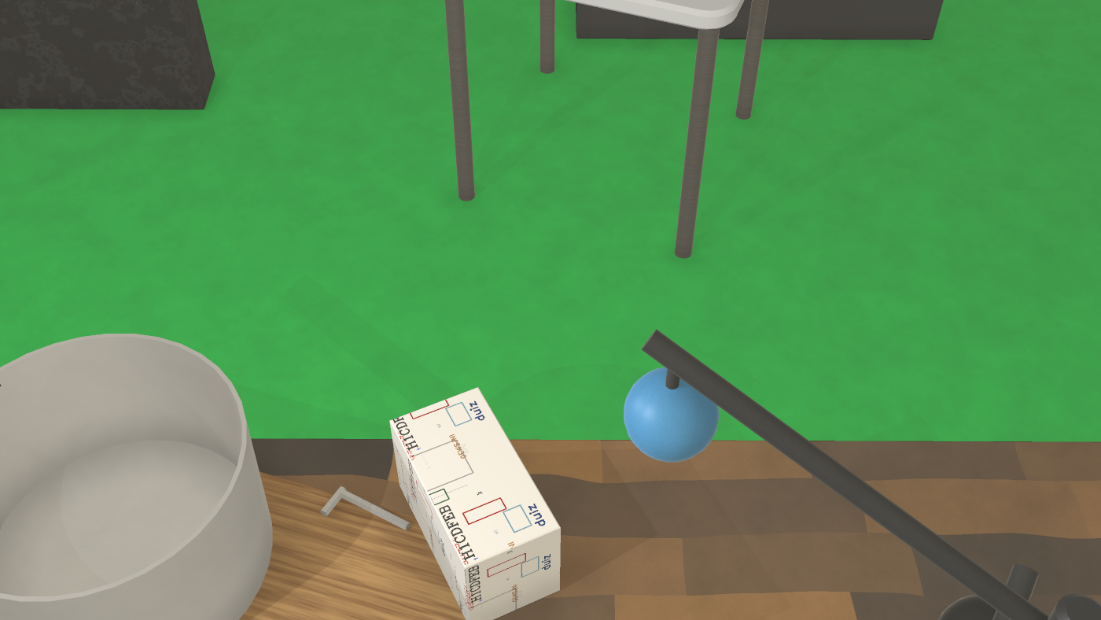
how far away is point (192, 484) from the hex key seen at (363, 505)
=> roughly 0.125 m
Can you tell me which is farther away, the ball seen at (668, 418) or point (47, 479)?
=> point (47, 479)
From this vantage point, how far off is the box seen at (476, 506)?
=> roughly 0.761 m
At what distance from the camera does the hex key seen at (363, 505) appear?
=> roughly 0.847 m
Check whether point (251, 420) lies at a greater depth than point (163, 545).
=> yep
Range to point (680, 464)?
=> roughly 0.878 m
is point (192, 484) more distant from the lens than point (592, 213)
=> nope
